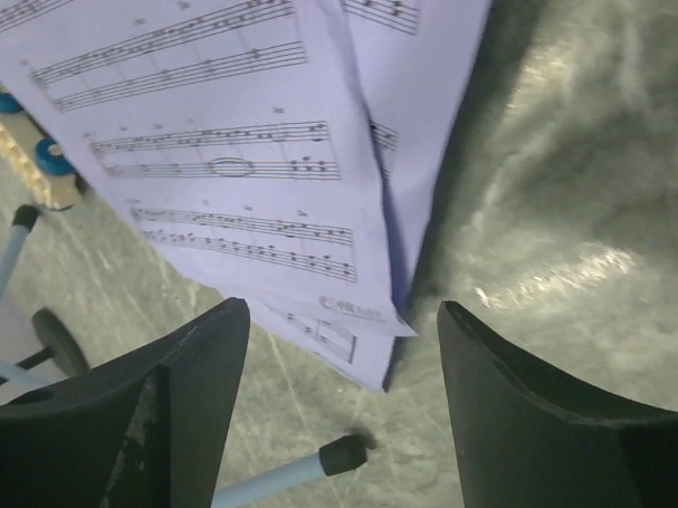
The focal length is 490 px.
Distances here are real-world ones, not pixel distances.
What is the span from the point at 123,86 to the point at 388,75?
13.9cm

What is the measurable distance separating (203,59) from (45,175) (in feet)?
0.777

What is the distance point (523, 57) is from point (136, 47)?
153mm

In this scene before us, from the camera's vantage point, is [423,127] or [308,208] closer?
[423,127]

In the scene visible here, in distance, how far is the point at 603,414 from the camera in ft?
0.201

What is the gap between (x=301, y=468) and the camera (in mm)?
287

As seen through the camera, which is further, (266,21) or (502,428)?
(266,21)

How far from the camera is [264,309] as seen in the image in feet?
0.870

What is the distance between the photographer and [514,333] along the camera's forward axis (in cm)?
18.2

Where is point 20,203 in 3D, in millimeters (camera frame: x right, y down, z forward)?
(-338, -54, 525)

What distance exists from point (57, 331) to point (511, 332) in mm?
650

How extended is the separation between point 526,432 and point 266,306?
20.1 centimetres

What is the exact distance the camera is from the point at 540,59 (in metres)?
0.132

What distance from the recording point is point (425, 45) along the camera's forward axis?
0.419ft

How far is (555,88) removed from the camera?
0.133m

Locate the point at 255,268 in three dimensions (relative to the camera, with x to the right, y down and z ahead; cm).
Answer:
(-4.0, 0.7, 23.8)

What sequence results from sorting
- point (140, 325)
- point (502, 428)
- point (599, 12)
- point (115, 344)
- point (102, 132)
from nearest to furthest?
1. point (502, 428)
2. point (599, 12)
3. point (102, 132)
4. point (140, 325)
5. point (115, 344)

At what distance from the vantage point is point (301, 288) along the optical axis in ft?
0.723

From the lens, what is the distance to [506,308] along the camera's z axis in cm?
17.9

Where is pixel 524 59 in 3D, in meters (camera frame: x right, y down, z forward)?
(0.053, -0.056, 0.135)

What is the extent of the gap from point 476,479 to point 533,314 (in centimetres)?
8.7

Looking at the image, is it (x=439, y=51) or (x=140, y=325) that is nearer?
(x=439, y=51)

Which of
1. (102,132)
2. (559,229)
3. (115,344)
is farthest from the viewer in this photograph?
(115,344)
